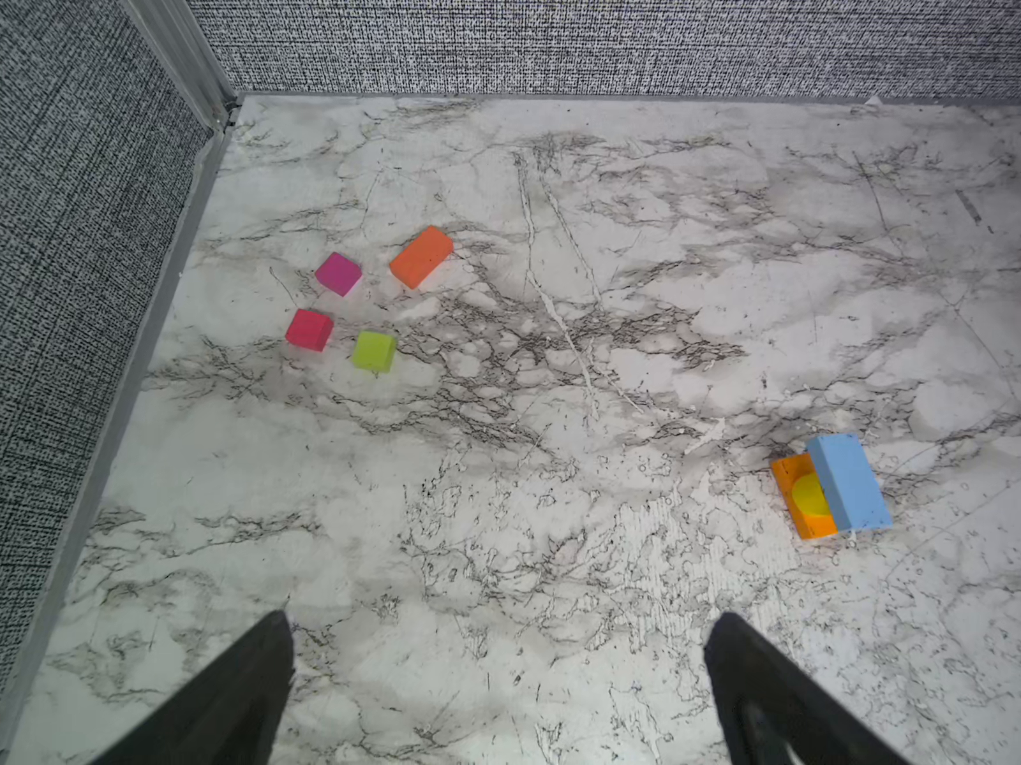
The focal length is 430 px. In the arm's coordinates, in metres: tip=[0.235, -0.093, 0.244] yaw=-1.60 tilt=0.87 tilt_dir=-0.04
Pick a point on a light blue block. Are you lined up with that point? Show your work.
Light blue block: pixel (840, 460)
Spot straight below the gripper: (491, 605)
Gap right in the image ≈ 0.240 m
Gap up in the image ≈ 0.084 m
Image right, in the arm's axes = (cos(yaw), sin(yaw)) = (cos(-1.60), sin(-1.60)) = (-0.029, -1.000)
Image up, in the arm's axes = (-sin(yaw), cos(yaw)) = (1.000, -0.029)
Move = gap right × image right + gap up × image up = 0.240 × (-0.029, -1.000) + 0.084 × (1.000, -0.029) = (0.077, -0.242) m
Goal = tip + move = (0.235, -0.093) + (0.077, -0.242) = (0.312, -0.335) m
Length of the move = √(0.077² + (-0.242)²) = 0.254 m
Lined up (within 0.02 m)? 0.254 ≥ 0.02, so no
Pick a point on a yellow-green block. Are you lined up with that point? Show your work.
Yellow-green block: pixel (376, 346)
Spot straight below the gripper: (491, 605)
Gap right in the image ≈ -0.102 m
Gap up in the image ≈ 0.195 m
Image right, in the arm's axes = (cos(yaw), sin(yaw)) = (cos(-1.60), sin(-1.60)) = (-0.029, -1.000)
Image up, in the arm's axes = (-sin(yaw), cos(yaw)) = (1.000, -0.029)
Move = gap right × image right + gap up × image up = -0.102 × (-0.029, -1.000) + 0.195 × (1.000, -0.029) = (0.198, 0.096) m
Goal = tip + move = (0.235, -0.093) + (0.198, 0.096) = (0.433, 0.003) m
Length of the move = √(0.198² + 0.096²) = 0.220 m
Lined up (within 0.02 m)? 0.220 ≥ 0.02, so no
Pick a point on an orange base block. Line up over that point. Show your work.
Orange base block: pixel (814, 527)
Spot straight below the gripper: (491, 605)
Gap right in the image ≈ 0.243 m
Gap up in the image ≈ 0.048 m
Image right, in the arm's axes = (cos(yaw), sin(yaw)) = (cos(-1.60), sin(-1.60)) = (-0.029, -1.000)
Image up, in the arm's axes = (-sin(yaw), cos(yaw)) = (1.000, -0.029)
Move = gap right × image right + gap up × image up = 0.243 × (-0.029, -1.000) + 0.048 × (1.000, -0.029) = (0.041, -0.244) m
Goal = tip + move = (0.235, -0.093) + (0.041, -0.244) = (0.276, -0.337) m
Length of the move = √(0.041² + (-0.244)²) = 0.247 m
Lined up already (within 0.02 m)? 0.247 ≥ 0.02, so no
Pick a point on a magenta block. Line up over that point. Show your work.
Magenta block: pixel (337, 275)
Spot straight below the gripper: (491, 605)
Gap right in the image ≈ -0.146 m
Gap up in the image ≈ 0.269 m
Image right, in the arm's axes = (cos(yaw), sin(yaw)) = (cos(-1.60), sin(-1.60)) = (-0.029, -1.000)
Image up, in the arm's axes = (-sin(yaw), cos(yaw)) = (1.000, -0.029)
Move = gap right × image right + gap up × image up = -0.146 × (-0.029, -1.000) + 0.269 × (1.000, -0.029) = (0.273, 0.138) m
Goal = tip + move = (0.235, -0.093) + (0.273, 0.138) = (0.508, 0.045) m
Length of the move = √(0.273² + 0.138²) = 0.306 m
Lined up already (within 0.02 m)? 0.306 ≥ 0.02, so no
